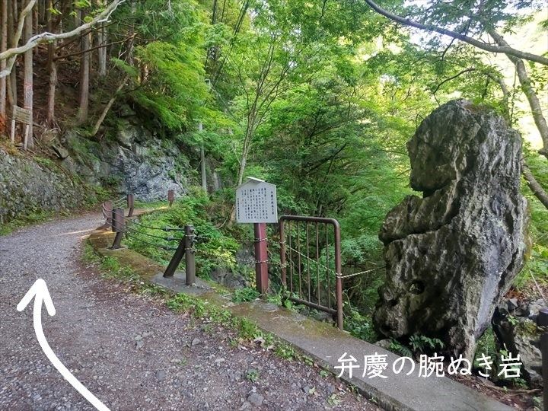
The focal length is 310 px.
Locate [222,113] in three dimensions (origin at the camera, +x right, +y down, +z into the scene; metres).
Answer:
(-2.09, -3.76, 12.74)

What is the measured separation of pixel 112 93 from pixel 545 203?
16447 mm

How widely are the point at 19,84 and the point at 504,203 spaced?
16.4 m

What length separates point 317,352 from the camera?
2.70 meters

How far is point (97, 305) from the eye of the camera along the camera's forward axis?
391cm

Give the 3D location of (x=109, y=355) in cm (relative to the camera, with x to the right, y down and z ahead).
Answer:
(-146, 133, 278)

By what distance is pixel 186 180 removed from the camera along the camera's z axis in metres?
17.2

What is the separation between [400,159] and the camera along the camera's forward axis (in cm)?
919

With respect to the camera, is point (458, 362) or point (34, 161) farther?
point (34, 161)

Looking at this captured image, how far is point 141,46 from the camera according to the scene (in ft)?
40.8

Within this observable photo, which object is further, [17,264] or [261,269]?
[17,264]

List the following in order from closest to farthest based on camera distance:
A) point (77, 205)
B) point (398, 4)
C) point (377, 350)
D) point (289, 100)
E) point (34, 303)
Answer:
point (377, 350) → point (34, 303) → point (398, 4) → point (289, 100) → point (77, 205)

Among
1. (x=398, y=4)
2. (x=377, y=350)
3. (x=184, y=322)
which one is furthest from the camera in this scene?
(x=398, y=4)

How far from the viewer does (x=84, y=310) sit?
3.78 m

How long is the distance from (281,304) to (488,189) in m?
2.65

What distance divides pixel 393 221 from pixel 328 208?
20.1ft

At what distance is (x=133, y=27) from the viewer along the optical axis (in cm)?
1234

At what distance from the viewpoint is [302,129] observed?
9.51 meters

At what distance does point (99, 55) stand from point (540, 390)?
18.6 metres

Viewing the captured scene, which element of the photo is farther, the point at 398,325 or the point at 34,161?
the point at 34,161

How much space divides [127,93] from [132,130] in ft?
5.75

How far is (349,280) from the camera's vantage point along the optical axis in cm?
845

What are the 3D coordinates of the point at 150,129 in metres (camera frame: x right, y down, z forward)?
(-6.29, -3.85, 15.96)
